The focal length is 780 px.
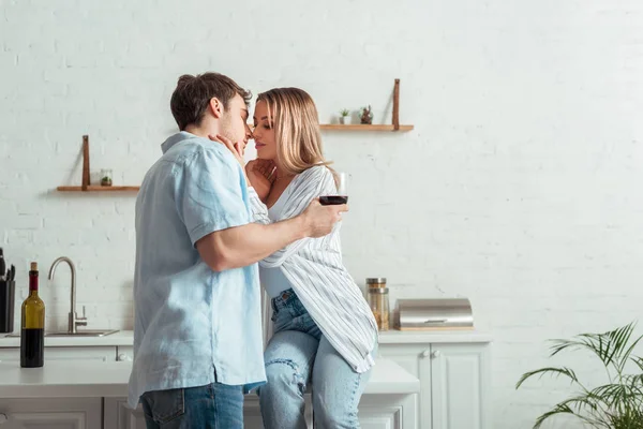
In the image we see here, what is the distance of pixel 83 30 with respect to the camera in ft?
14.8

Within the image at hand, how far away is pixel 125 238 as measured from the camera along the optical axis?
4449 mm

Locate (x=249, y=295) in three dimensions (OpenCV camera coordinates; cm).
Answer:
(-17, 19, 181)

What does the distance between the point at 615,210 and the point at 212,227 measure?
3466 millimetres

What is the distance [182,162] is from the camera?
5.76 ft

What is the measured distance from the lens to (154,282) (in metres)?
1.75

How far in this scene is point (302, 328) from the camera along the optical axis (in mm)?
2289

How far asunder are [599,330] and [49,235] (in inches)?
126

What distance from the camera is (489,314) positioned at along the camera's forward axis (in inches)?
176

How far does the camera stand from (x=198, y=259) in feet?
5.76

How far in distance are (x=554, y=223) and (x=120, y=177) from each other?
2525 millimetres

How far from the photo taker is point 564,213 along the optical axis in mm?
4543

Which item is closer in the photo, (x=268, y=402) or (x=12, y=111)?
(x=268, y=402)

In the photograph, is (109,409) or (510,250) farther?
(510,250)

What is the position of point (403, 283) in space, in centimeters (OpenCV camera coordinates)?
(47, 40, 447)

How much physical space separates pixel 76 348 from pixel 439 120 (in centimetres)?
236

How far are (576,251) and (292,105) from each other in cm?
258

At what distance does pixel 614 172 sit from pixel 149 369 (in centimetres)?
362

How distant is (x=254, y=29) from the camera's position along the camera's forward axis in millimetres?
4512

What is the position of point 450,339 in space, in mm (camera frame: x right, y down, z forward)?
(661, 639, 3980)

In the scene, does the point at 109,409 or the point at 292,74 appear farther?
the point at 292,74
